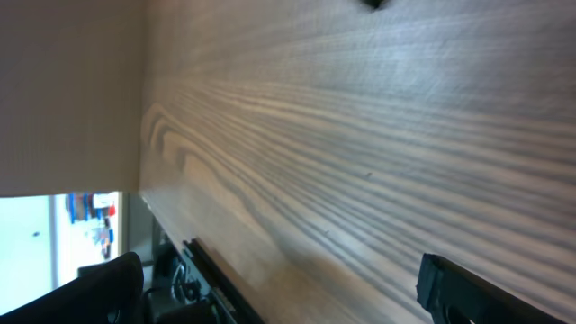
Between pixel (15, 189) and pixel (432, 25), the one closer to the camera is pixel (432, 25).
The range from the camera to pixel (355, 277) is 0.20 m.
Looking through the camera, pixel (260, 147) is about 0.29 m away.
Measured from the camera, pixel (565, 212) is 0.11 m away.
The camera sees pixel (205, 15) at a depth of 0.40 m.
